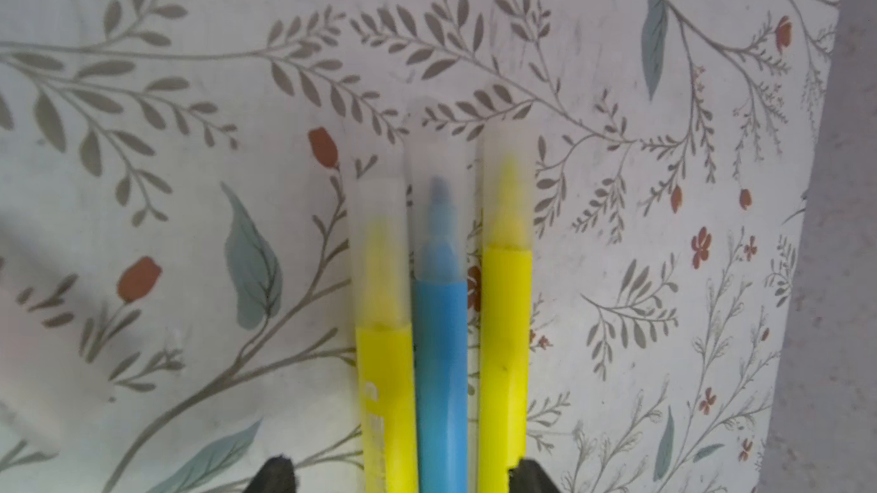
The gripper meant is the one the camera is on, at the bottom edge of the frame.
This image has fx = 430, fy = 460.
how do i move the hand so it points straight at the blue pen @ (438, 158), left/right and up/down
Answer in cm. Roughly is fine.
Answer: right by 1, up by 5
Describe the move, relative to the hand, that would put the fingertips at the translucent pen cap @ (379, 193). Answer in cm. Roughly is fine.
Answer: left by 0, up by 5, forward by 5
In the approach direction, what's the distance between the fingertips and the blue pen? Answer in cm. Roughly is fine. Just the number.
Answer: 6
